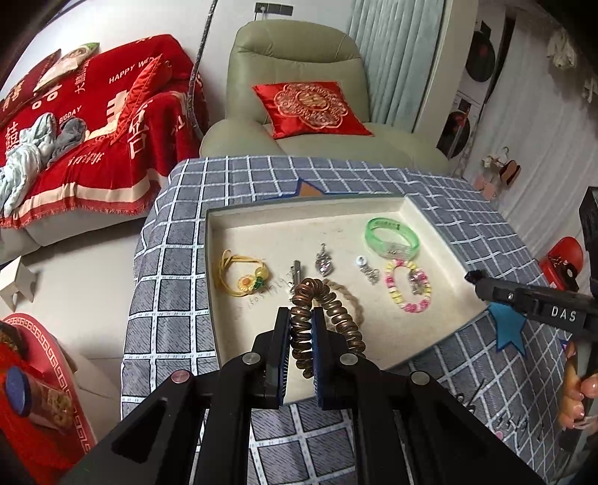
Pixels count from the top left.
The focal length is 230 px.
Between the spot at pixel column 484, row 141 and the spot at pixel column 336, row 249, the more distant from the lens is the spot at pixel column 484, row 141.
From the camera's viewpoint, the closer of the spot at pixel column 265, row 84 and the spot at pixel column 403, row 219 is the spot at pixel column 403, row 219.
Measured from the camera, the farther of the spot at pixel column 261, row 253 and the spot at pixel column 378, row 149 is the spot at pixel column 378, row 149.
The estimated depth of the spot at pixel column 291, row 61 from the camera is 85.8 cm.
